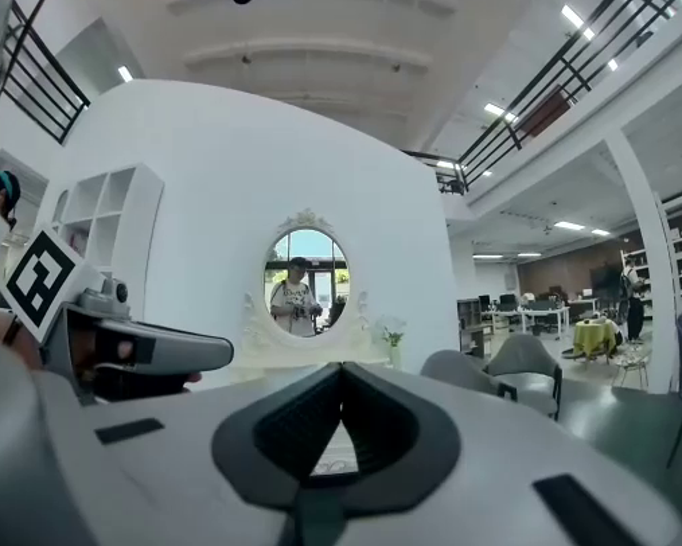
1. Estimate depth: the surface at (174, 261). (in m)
0.99m
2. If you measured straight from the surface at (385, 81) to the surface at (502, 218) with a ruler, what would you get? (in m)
3.72m
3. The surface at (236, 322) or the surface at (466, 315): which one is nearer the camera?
The surface at (236, 322)
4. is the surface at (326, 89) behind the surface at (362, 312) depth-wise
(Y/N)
Y
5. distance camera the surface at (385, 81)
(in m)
3.28m
